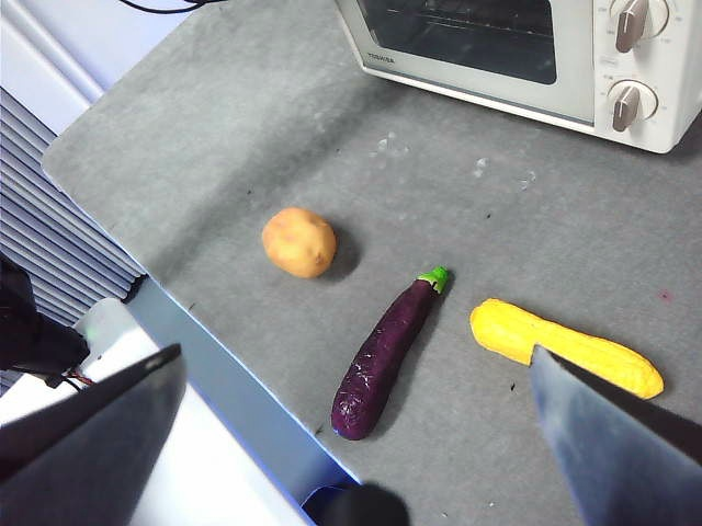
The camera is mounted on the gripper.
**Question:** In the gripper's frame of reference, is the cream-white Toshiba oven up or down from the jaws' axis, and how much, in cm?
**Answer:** up: 8.7 cm

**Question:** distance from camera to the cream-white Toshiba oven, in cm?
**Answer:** 42.3 cm

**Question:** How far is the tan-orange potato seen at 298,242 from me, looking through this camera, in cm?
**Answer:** 45.7 cm

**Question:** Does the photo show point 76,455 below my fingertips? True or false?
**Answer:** true

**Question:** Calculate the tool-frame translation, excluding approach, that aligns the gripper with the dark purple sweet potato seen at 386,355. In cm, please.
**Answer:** right: 2.2 cm, down: 14.0 cm

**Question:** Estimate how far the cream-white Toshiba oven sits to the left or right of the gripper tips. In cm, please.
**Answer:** right: 13.4 cm

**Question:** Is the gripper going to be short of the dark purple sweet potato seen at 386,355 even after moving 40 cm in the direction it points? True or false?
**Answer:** false

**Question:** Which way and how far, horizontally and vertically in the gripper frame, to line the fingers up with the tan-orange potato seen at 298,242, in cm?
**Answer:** left: 5.6 cm, down: 7.7 cm

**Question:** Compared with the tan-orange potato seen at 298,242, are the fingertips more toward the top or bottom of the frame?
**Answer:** bottom

